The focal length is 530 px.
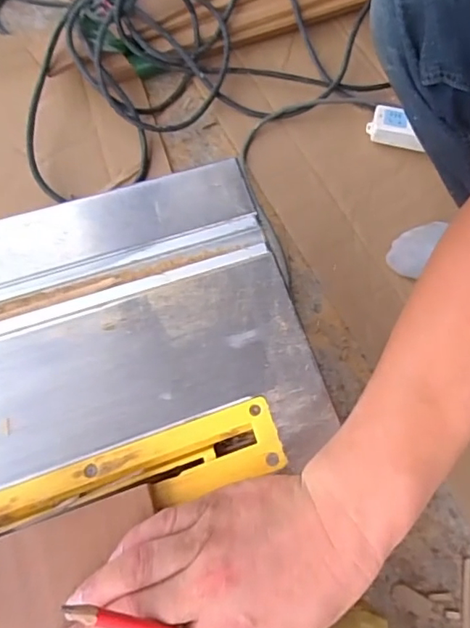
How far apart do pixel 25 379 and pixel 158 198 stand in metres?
0.166

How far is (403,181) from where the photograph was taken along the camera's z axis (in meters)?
0.761

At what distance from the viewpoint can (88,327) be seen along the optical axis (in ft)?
1.297

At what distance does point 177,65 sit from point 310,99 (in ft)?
0.705

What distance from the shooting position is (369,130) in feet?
2.541

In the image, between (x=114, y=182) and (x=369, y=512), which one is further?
(x=114, y=182)

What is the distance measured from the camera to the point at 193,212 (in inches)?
16.61

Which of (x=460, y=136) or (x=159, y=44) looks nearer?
(x=460, y=136)

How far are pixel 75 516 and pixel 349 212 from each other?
553 mm

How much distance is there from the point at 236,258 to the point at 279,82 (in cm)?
51.6

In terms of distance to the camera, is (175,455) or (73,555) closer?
(73,555)

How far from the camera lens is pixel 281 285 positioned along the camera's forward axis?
401mm

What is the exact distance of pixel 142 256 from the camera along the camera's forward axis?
413 millimetres

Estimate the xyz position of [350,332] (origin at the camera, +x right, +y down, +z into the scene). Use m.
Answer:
(0.154, 0.022, 0.692)

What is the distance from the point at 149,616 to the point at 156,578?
0.017m

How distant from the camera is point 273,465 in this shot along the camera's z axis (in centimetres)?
36.7

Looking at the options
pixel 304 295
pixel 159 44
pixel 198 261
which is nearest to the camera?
pixel 198 261

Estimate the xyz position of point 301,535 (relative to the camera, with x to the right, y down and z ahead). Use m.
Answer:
(0.038, 0.120, 0.303)

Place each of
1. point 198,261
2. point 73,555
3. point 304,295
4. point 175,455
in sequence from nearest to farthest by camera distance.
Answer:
1. point 73,555
2. point 175,455
3. point 198,261
4. point 304,295

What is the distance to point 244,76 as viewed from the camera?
0.797 m

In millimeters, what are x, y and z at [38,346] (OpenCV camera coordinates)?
(-138, 21, 392)

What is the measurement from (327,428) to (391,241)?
441mm

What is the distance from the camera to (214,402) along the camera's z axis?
37.9cm
